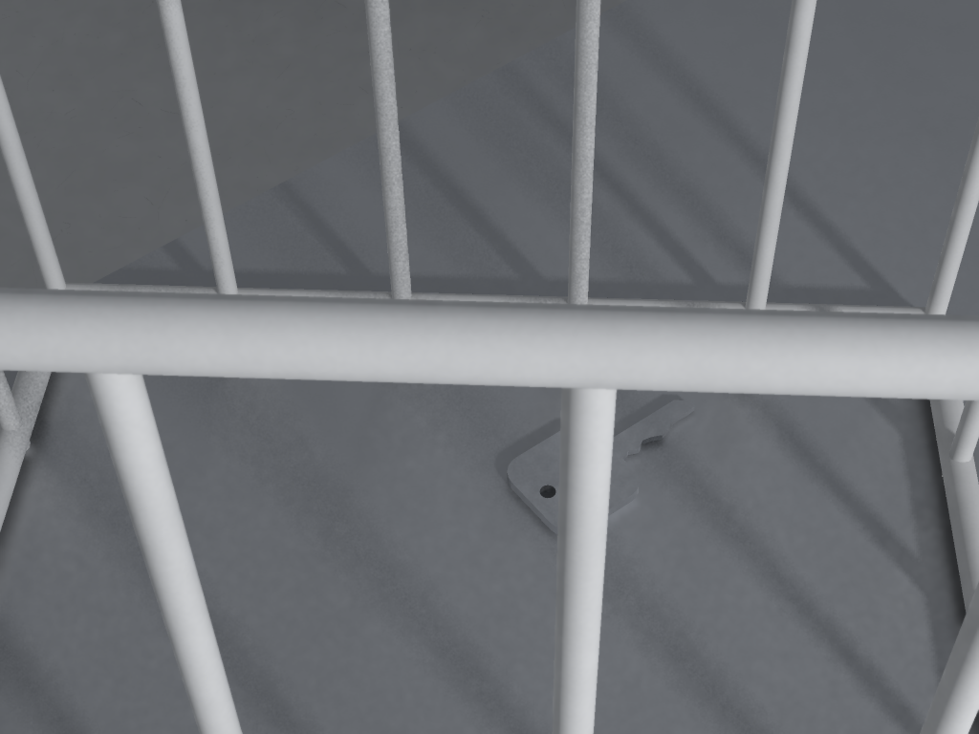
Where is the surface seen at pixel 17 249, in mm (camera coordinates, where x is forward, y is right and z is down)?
(1599, -482, -120)

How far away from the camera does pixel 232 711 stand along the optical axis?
0.206 meters

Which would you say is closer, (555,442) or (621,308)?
(621,308)

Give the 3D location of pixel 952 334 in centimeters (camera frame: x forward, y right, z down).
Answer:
(14.5, 4.3, -0.3)

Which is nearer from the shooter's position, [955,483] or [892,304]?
[955,483]

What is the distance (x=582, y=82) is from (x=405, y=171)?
118 mm

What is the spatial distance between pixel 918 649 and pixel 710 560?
0.052 m

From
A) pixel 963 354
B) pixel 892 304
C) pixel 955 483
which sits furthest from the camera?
pixel 892 304

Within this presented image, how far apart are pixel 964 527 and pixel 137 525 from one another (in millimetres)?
250

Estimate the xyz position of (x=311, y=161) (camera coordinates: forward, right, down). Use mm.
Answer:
(1682, -191, -221)

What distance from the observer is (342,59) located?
1.798 meters

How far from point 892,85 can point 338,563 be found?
0.242 m

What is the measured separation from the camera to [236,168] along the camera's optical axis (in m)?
1.676

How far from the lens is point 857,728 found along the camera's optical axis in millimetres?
346

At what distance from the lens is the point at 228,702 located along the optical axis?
0.669 ft

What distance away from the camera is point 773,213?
390mm

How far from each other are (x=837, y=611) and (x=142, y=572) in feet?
0.542

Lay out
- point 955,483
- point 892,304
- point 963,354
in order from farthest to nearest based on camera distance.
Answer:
point 892,304
point 955,483
point 963,354

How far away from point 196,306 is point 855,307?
29.7cm

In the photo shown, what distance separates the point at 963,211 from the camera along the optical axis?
1.266 feet

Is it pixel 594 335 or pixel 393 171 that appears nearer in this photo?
pixel 594 335

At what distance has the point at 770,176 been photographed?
38.1 cm

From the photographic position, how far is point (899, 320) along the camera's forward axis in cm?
14.6
